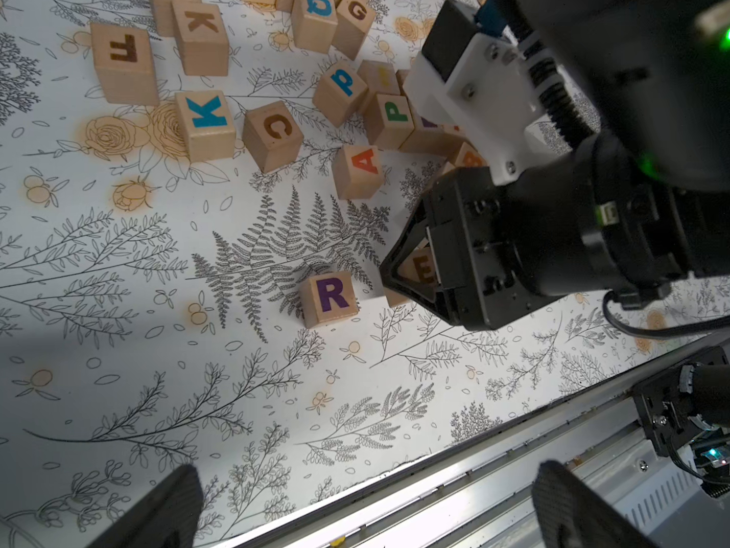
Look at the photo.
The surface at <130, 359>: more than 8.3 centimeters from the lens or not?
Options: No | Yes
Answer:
Yes
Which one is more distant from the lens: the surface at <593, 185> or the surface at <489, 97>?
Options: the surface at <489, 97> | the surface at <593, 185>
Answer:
the surface at <489, 97>
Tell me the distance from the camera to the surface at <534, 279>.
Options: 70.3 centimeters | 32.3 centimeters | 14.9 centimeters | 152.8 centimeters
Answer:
14.9 centimeters
